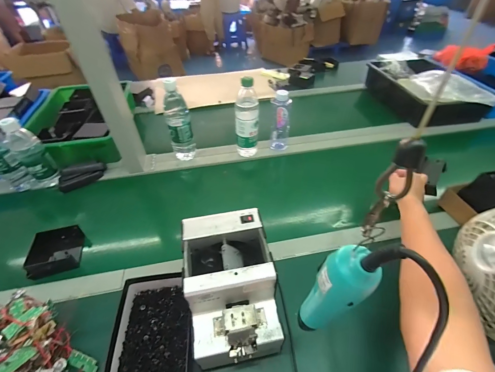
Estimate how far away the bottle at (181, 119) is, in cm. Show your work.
Endpoints: (167, 78), (189, 160)
Real size ≈ 23.1 cm
Apparent size = √((189 − 167)² + (160 − 78)²) = 85 px
Focal length ≈ 250 px
Distance from the camera = focal length × real size / apparent size = 250 × 23.1 / 85 = 67.9 cm
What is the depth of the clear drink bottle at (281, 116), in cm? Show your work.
Endpoints: (282, 89), (280, 150)
Real size ≈ 17.8 cm
Apparent size = √((282 − 280)² + (150 − 89)²) = 61 px
Distance from the camera = focal length × real size / apparent size = 250 × 17.8 / 61 = 73.0 cm
